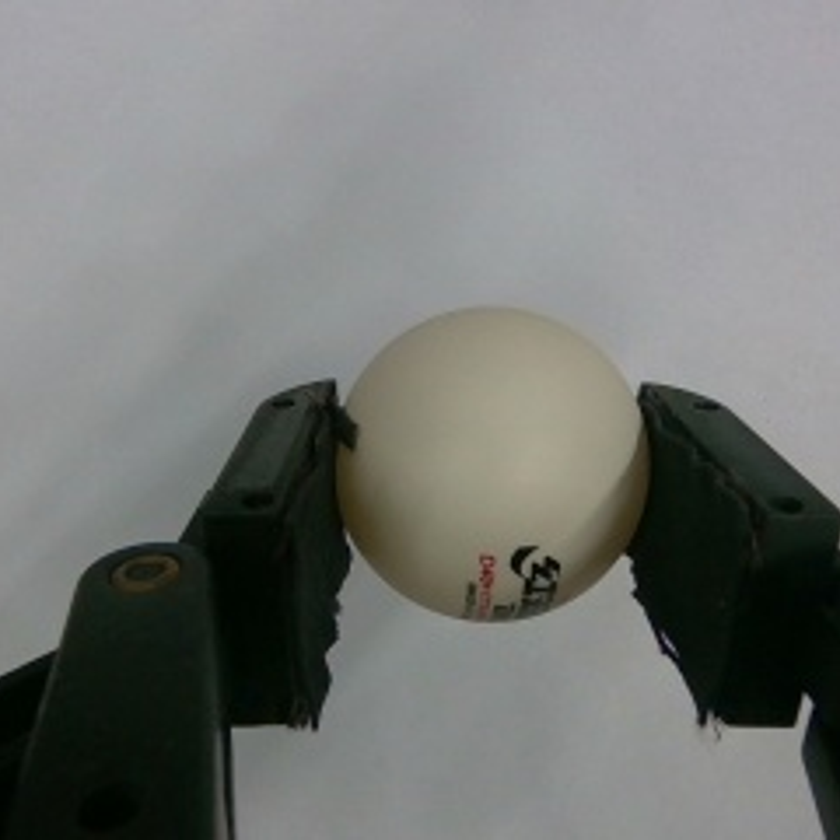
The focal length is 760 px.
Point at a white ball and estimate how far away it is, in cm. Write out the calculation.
Location: (491, 481)
Edges: (337, 465), (645, 465)
Apparent span = 645 - 337 = 308 px
Physical span ~ 3.3 cm
Distance = focal length * physical span / apparent span = 760 * 3.3 / 308 = 8.1 cm
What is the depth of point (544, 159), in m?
0.199
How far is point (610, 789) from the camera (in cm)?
17.9
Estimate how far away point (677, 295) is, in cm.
19.4
